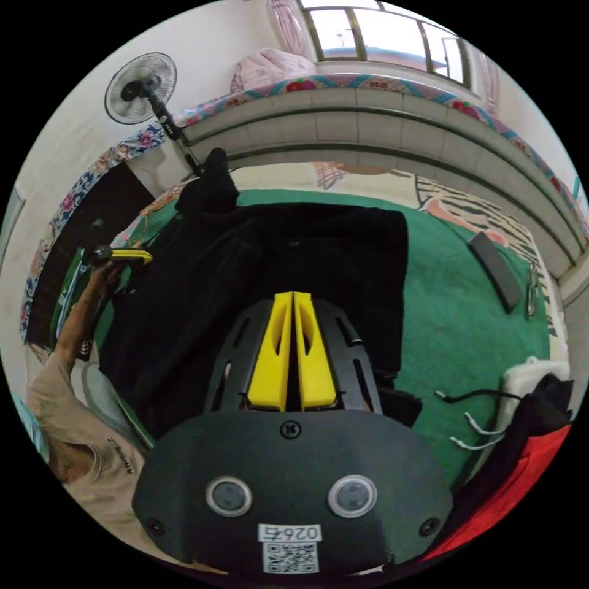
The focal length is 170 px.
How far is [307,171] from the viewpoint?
581 millimetres

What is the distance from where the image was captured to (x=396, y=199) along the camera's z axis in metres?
0.423

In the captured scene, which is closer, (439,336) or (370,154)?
(439,336)

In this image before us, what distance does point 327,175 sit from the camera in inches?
21.30

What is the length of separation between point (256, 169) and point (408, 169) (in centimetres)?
93.3

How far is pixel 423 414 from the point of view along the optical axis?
212mm

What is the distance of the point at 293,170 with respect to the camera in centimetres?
60.8

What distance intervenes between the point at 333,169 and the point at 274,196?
0.921 ft

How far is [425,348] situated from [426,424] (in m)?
0.144

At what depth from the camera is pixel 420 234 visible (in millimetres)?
346

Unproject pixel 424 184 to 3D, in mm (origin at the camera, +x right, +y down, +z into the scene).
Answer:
(472, -420, 440)

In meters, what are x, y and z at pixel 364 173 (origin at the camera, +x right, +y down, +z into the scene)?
(0.255, -0.464, 0.511)

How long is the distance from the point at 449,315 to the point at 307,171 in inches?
26.91

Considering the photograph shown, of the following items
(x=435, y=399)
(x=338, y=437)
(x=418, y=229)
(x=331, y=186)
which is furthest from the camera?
(x=331, y=186)

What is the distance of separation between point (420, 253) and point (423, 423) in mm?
350

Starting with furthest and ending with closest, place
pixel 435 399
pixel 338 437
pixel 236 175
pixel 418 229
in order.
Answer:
pixel 236 175 > pixel 418 229 > pixel 435 399 > pixel 338 437

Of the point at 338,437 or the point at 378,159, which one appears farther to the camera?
the point at 378,159

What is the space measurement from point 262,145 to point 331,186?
1025 mm

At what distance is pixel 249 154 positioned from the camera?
1.093 metres

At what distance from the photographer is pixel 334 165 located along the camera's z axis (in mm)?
571

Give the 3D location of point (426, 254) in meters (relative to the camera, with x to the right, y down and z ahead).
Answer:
(0.300, -0.102, 0.323)

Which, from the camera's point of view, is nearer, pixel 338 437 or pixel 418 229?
pixel 338 437

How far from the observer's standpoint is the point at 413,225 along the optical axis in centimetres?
36.0
